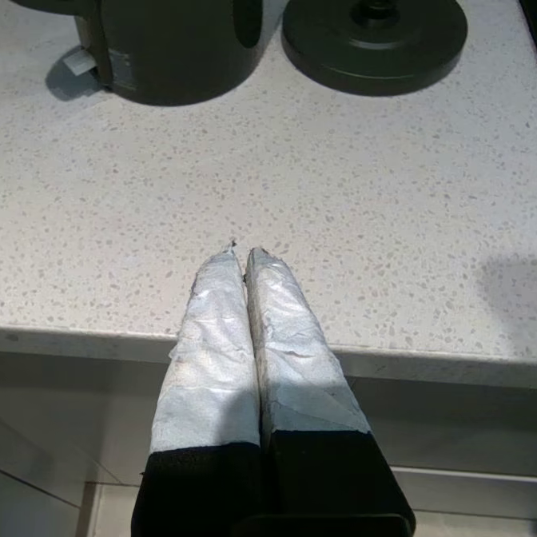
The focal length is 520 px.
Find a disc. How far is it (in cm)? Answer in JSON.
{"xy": [375, 40], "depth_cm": 38.4}
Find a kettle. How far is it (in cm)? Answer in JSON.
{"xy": [172, 48], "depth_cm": 34.2}
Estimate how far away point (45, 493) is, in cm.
81.1
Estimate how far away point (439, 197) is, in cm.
33.5
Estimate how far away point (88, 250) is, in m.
0.338
